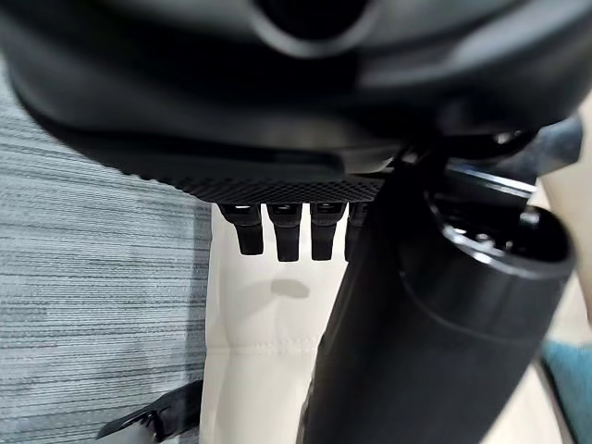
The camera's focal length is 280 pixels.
[request] From the camera, how far is point (393, 167)?
A. 138 mm B. 67 mm C. 46 mm D. 96 mm
[reply] B
[request] depth from camera for point (402, 413)
A. 31 mm B. 68 mm C. 147 mm
[reply] B
[request] closer to camera: point (287, 324) or point (544, 377)?
A. point (287, 324) B. point (544, 377)
[reply] A
[request] Depth reading at point (390, 380)?
A. 96 mm B. 206 mm C. 140 mm D. 65 mm
[reply] D
[request] Which sits closer to the camera, point (339, 267) or point (427, 290), in this frame?
A. point (427, 290) B. point (339, 267)
[reply] A
[request] Find the real distance, not the image one, between point (427, 290) and point (390, 380).
A. 25 mm B. 11 mm C. 53 mm D. 115 mm
[reply] A
